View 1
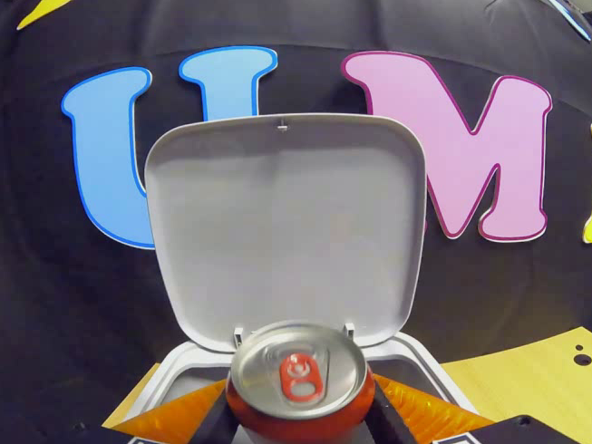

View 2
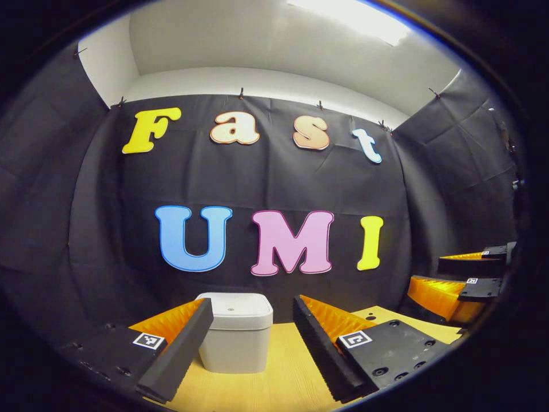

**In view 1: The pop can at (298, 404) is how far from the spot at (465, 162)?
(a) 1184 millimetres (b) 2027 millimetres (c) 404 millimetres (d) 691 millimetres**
c

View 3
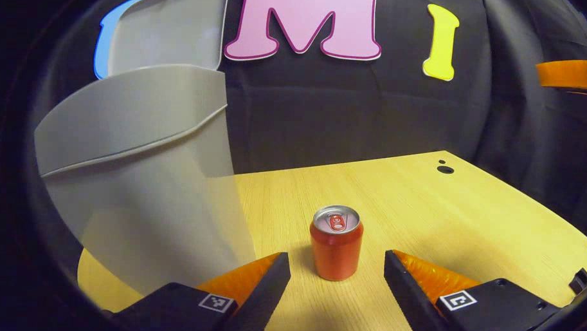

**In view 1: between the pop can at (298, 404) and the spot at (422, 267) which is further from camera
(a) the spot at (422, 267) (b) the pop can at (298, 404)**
a

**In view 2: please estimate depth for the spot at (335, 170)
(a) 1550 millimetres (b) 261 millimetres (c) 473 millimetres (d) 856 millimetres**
d

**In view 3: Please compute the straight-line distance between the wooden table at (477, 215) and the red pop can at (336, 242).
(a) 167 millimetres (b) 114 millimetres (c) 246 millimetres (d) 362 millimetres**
d

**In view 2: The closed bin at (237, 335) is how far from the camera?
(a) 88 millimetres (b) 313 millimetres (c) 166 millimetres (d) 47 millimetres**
b

